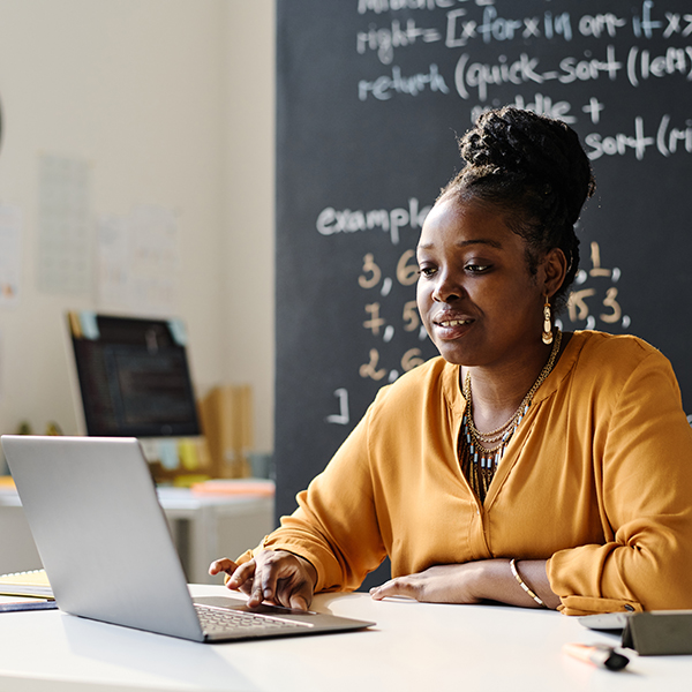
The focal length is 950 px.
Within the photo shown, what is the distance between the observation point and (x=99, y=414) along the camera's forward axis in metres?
2.97

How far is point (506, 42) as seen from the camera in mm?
2111

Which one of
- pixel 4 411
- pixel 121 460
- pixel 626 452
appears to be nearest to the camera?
pixel 121 460

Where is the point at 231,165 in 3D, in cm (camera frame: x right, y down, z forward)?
(-47, -74, 390)

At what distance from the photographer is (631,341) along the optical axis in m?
1.45

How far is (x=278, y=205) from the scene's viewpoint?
92.8 inches

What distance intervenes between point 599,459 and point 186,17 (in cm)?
296

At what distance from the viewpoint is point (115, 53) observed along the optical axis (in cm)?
347

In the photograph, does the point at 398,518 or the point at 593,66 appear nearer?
the point at 398,518

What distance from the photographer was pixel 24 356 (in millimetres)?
3082

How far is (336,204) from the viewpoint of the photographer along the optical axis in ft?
7.52

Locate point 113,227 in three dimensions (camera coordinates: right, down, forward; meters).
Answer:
(-0.83, -0.42, 3.43)

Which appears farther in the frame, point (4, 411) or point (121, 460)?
point (4, 411)

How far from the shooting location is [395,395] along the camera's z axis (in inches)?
63.4

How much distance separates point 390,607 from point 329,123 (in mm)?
1387

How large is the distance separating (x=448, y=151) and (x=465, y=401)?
0.83 metres

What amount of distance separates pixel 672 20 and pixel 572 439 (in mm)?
1048

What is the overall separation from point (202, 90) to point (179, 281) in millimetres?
787

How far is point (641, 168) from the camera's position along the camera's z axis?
1.98 metres

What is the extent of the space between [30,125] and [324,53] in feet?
4.22

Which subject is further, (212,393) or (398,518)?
(212,393)

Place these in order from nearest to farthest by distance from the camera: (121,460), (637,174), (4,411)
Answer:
(121,460) → (637,174) → (4,411)

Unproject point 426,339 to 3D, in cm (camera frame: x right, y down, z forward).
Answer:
(18, -1, 220)
